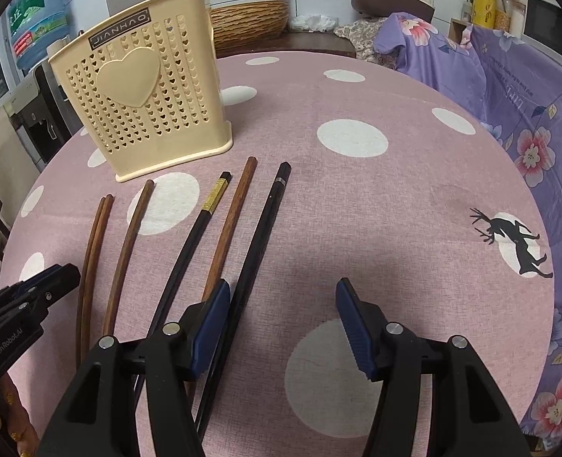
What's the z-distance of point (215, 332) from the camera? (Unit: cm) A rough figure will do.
Approximately 9 centimeters.
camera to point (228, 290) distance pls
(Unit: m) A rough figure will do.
0.11 meters or so.
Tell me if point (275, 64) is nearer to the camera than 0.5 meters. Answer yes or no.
Yes.
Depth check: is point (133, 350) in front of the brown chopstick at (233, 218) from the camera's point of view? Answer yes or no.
Yes.
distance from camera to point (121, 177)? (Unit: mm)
Looks like 197 millimeters.
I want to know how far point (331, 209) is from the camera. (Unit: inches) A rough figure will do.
It's about 6 inches away.
